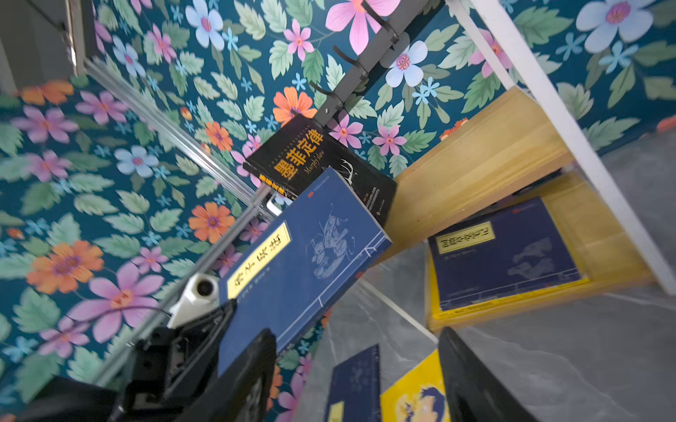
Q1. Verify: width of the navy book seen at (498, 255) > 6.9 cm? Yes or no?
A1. Yes.

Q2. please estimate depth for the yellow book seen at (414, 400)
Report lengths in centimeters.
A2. Around 36.8 cm.

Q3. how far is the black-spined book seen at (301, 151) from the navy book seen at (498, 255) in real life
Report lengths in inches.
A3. Around 12.9 in.

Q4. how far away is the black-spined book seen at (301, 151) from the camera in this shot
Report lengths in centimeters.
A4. Around 37.0 cm.

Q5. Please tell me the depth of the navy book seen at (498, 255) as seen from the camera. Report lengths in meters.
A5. Around 0.350 m.

